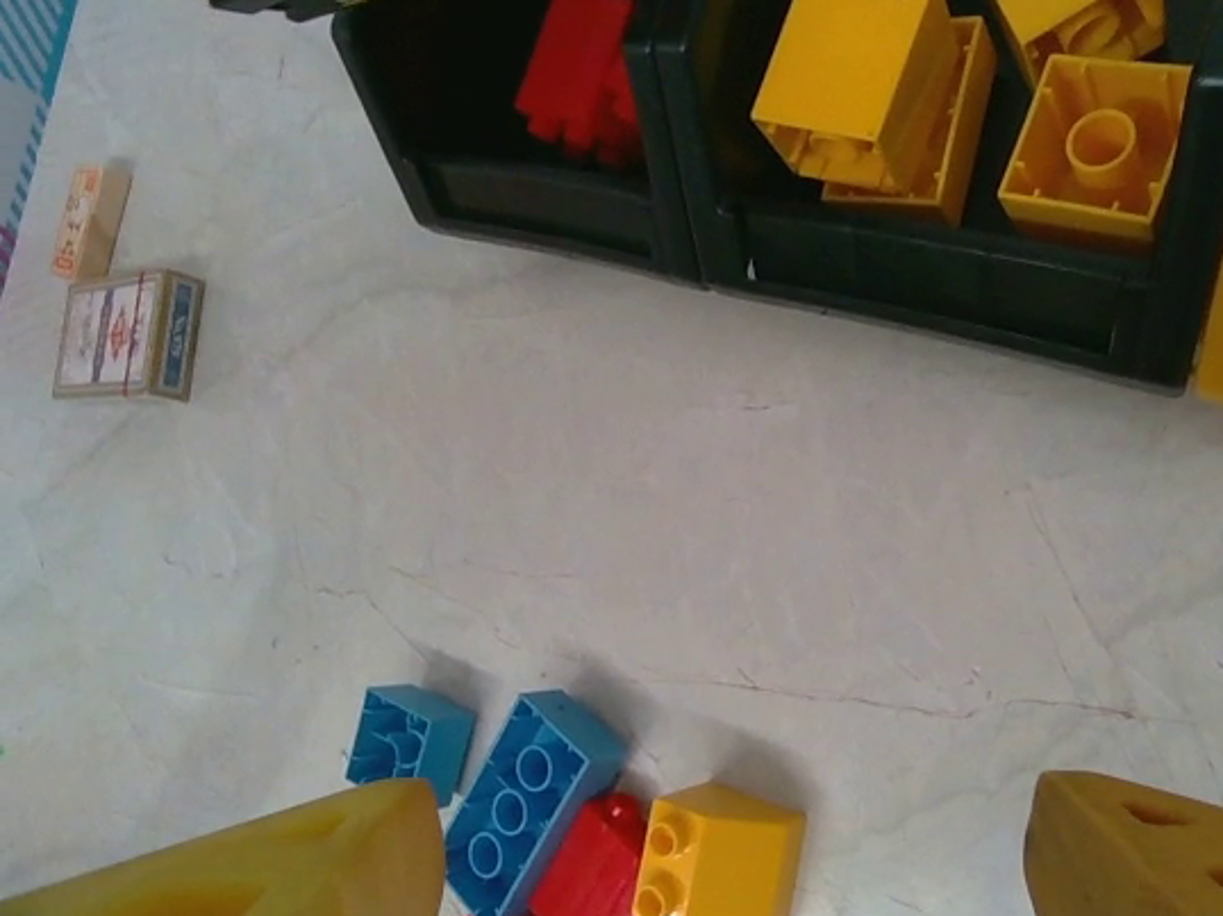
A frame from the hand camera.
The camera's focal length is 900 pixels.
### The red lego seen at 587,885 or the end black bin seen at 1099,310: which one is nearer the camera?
The end black bin.

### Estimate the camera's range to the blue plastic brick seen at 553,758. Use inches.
10.1in.

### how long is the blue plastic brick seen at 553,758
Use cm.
6.7cm.

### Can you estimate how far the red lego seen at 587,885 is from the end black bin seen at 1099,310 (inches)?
7.9in.

